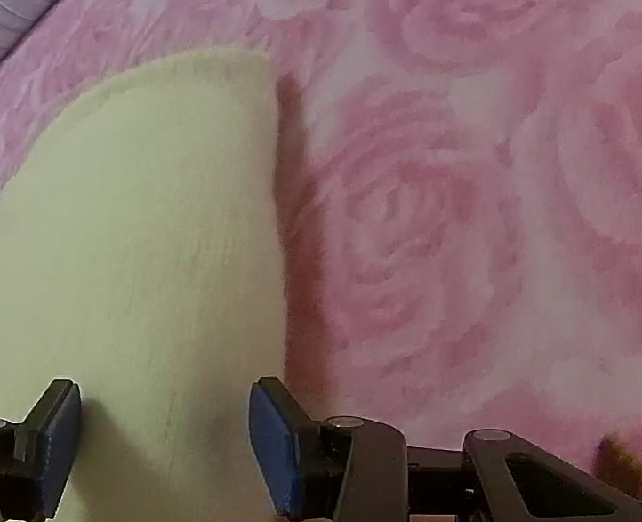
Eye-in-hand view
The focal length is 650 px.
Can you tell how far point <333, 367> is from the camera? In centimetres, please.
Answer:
Point <333, 367> sits about 20.6 cm away.
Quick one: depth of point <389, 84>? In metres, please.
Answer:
That's 0.260 m.
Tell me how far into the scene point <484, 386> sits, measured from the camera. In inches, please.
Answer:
6.8 in.
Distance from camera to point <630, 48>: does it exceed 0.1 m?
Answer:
yes
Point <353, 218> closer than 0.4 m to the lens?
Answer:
yes
